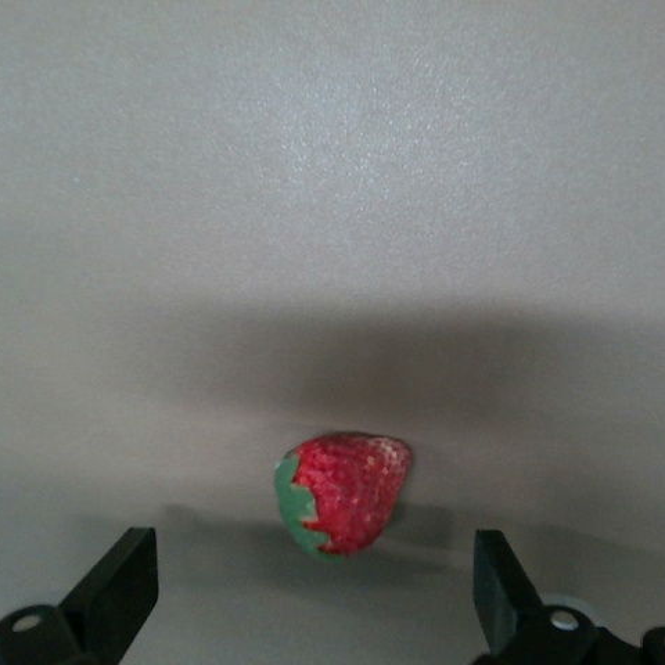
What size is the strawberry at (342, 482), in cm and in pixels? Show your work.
Actual span: about 3.0 cm
Opposite edges: (342, 434), (342, 554)
Span in the image = 554 - 434 = 120 px
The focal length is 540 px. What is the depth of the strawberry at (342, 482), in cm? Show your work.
Distance from the camera = focal length * actual span / span in the image = 540 * 3.0 / 120 = 13.5 cm
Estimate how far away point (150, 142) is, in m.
0.146
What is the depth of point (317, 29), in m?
0.137
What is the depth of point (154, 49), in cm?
14.2
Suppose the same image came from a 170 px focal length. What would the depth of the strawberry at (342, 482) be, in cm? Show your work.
Distance from the camera = focal length * actual span / span in the image = 170 * 3.0 / 120 = 4.2 cm
